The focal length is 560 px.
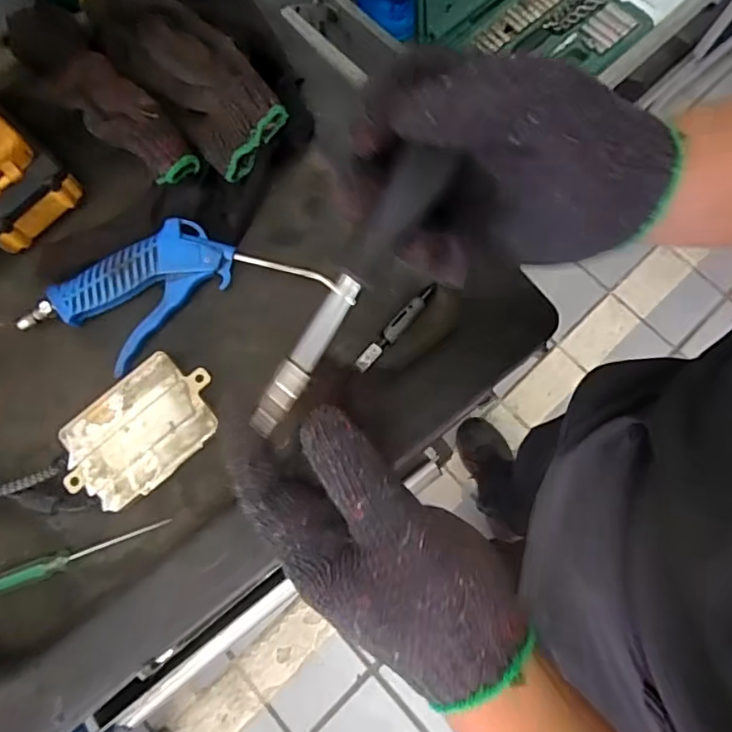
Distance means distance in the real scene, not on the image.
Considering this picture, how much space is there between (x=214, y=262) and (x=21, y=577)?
0.246 m

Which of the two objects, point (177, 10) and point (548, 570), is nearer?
point (177, 10)

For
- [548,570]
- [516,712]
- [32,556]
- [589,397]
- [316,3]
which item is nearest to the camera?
[516,712]

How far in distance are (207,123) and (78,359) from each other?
0.656 ft

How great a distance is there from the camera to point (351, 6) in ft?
2.435

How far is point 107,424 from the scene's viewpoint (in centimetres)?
37.8

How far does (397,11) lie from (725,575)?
2.400 feet

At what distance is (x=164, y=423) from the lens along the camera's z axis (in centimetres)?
37.7

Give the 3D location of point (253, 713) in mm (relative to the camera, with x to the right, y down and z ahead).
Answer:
(-239, 727, 1221)

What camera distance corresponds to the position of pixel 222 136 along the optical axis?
402 millimetres

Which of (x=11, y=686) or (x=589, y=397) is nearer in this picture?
(x=11, y=686)

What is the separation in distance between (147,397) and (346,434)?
196 millimetres

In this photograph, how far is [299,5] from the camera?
0.724m

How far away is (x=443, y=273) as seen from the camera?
0.252 meters

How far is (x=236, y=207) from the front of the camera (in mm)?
426

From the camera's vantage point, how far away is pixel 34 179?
1.272 ft

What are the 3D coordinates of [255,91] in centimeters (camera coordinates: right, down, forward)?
(-7.7, -19.0, 37.5)

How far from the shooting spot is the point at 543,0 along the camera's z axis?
756mm

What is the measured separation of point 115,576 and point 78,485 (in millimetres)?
67

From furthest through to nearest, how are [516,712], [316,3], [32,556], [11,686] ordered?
[316,3], [32,556], [11,686], [516,712]

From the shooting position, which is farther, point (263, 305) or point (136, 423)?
point (263, 305)

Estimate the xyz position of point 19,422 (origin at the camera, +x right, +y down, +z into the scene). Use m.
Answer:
(-0.253, 0.041, 0.403)

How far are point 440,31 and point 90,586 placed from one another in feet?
2.438
